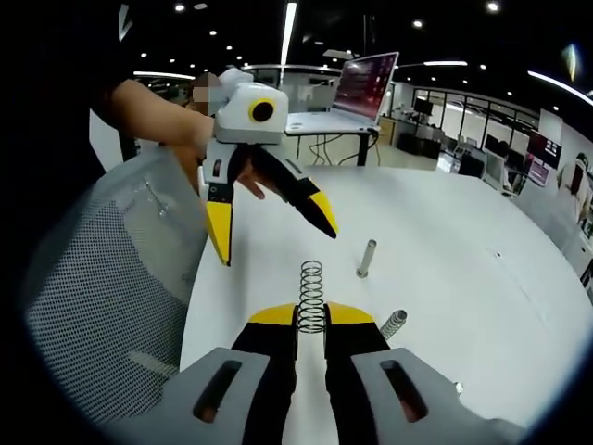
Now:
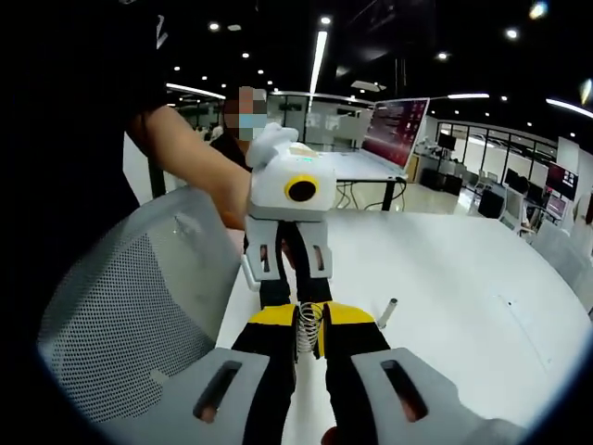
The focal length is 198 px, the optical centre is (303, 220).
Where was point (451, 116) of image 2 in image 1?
[428, 83]
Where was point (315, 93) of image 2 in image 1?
[286, 64]
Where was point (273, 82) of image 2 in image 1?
[243, 56]
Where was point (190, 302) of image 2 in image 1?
[160, 265]
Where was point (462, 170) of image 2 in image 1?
[440, 135]
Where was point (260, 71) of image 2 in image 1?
[229, 47]
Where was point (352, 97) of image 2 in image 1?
[325, 66]
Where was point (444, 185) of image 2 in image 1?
[422, 149]
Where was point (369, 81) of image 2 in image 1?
[341, 49]
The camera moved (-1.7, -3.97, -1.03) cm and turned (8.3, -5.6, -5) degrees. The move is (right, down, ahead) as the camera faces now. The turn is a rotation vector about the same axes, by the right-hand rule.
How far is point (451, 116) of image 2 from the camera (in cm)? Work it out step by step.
Match in image 1: (428, 83)
Lens distortion: too large to triangulate
Estimated depth ≈ 398.9 cm
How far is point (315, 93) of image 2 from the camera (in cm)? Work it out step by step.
Match in image 1: (286, 64)
Lens distortion: too large to triangulate
Estimated depth ≈ 484.7 cm
